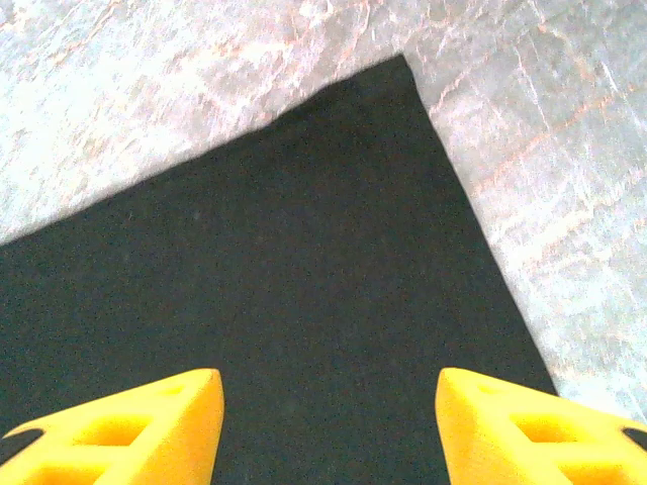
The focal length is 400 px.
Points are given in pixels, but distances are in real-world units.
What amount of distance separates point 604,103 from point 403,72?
7.2 centimetres

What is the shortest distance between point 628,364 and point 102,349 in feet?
0.721

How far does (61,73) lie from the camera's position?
17.4 centimetres

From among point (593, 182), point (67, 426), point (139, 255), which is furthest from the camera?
point (139, 255)

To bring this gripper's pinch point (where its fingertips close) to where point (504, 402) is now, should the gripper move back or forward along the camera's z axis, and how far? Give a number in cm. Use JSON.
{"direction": "back", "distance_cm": 2.1}

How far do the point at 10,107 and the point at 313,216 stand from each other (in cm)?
15.0

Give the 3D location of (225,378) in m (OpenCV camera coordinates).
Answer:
(-0.045, 0.061, 0.173)

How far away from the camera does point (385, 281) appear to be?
158 millimetres

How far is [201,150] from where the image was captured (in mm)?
167

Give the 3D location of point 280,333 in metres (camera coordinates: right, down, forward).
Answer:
(-0.020, 0.040, 0.167)

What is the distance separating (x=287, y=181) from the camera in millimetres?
161

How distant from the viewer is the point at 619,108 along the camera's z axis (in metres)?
0.140

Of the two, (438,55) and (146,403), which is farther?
(438,55)

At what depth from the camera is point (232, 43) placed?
0.527 ft

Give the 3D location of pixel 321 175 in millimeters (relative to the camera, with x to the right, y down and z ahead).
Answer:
(-2, -26, 158)

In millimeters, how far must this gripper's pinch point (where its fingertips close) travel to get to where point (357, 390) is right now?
76

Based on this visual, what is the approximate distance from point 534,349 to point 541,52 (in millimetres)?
111

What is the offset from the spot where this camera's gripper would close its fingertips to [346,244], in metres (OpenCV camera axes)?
(0.007, -0.033, 0.066)

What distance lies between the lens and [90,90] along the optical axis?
0.173 m

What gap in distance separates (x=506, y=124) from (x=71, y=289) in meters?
0.200

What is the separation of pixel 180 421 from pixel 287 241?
0.325 ft

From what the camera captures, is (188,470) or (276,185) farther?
(276,185)

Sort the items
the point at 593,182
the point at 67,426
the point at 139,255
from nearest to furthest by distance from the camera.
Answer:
1. the point at 67,426
2. the point at 593,182
3. the point at 139,255

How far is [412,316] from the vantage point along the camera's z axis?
15.7 cm

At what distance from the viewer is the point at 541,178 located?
5.74 inches

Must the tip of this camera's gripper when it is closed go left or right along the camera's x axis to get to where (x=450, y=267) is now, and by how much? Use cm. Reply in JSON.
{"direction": "right", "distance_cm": 4.7}

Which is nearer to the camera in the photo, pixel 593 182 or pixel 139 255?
pixel 593 182
